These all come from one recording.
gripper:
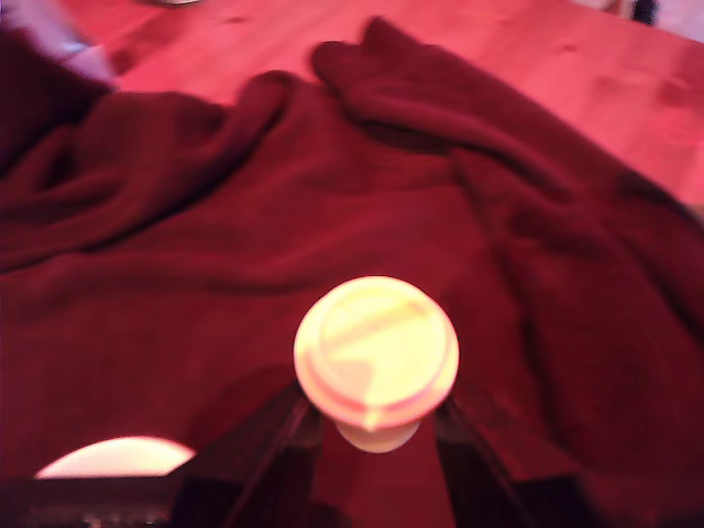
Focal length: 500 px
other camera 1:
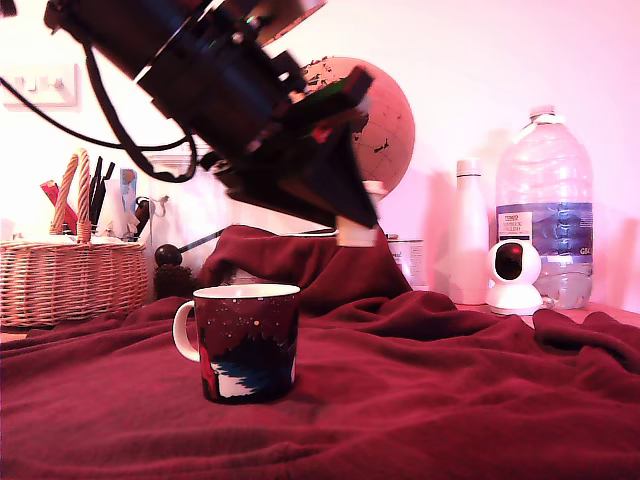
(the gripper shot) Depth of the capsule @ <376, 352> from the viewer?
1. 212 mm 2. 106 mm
2.
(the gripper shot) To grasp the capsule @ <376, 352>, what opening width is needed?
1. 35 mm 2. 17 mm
1.
